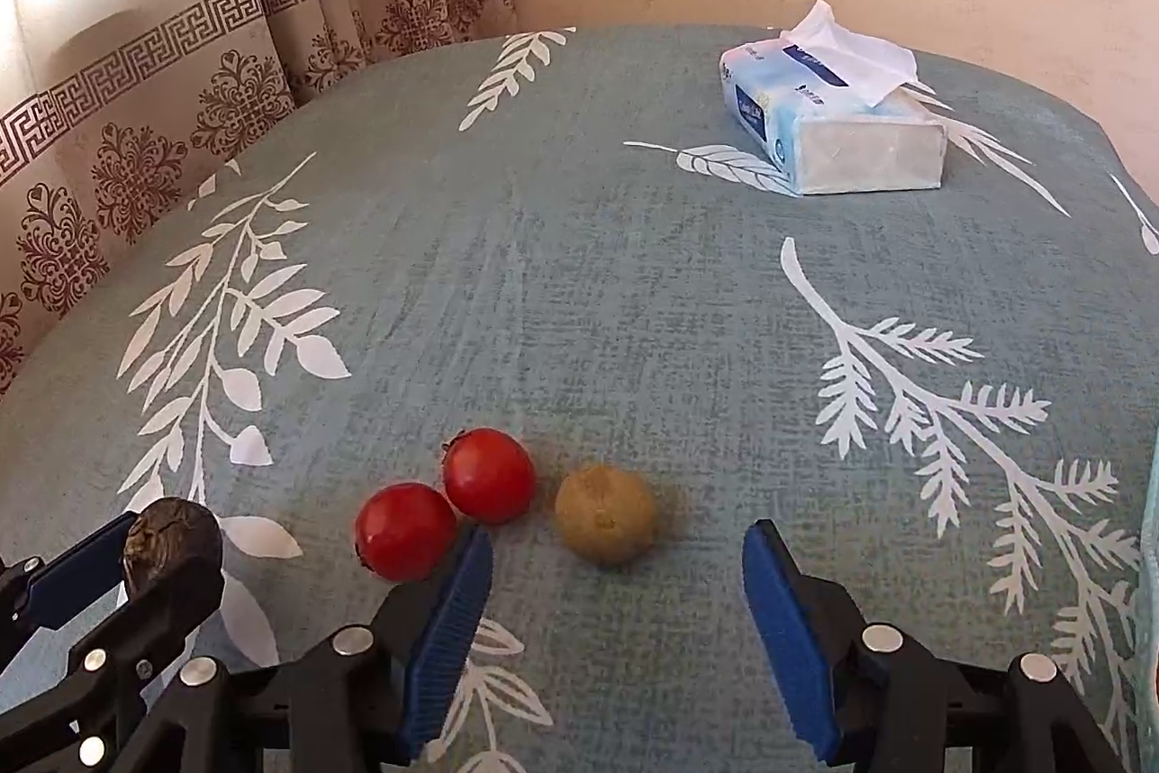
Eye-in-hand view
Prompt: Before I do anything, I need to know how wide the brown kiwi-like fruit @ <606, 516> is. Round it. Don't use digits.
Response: one inch

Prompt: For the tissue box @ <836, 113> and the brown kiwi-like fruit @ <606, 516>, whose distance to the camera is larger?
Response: the tissue box

